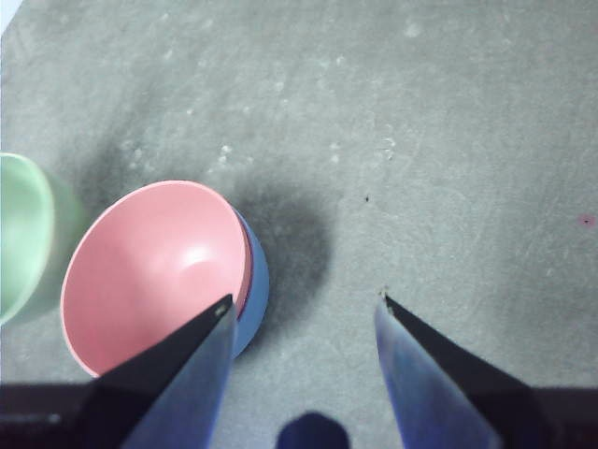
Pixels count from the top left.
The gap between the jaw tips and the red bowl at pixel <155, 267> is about 27 centimeters.
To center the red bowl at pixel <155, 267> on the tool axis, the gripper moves 13 centimeters to the left and 10 centimeters down.
